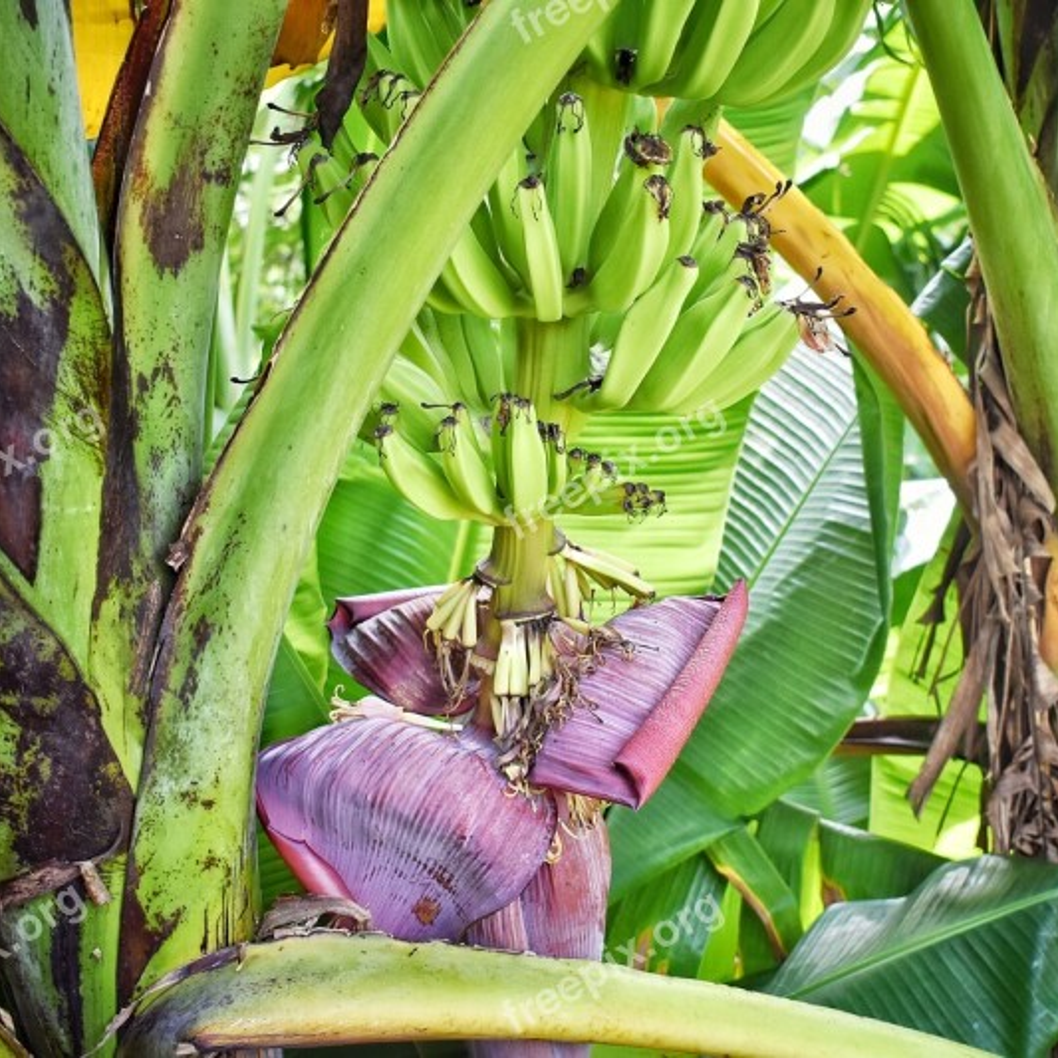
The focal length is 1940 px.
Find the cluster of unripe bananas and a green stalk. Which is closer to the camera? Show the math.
Cluster of unripe bananas: pixel (604, 253), depth ~ 113.6 cm
Green stalk: pixel (483, 1003), depth ~ 98.1 cm
Comparison: 98.1 < 113.6
Closer to the camera: green stalk
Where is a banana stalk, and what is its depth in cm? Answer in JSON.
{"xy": [951, 453], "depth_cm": 144.5}
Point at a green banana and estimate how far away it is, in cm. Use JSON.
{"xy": [570, 181], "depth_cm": 110.5}
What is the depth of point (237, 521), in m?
1.005
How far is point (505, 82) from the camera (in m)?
0.981
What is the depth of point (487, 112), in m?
0.982
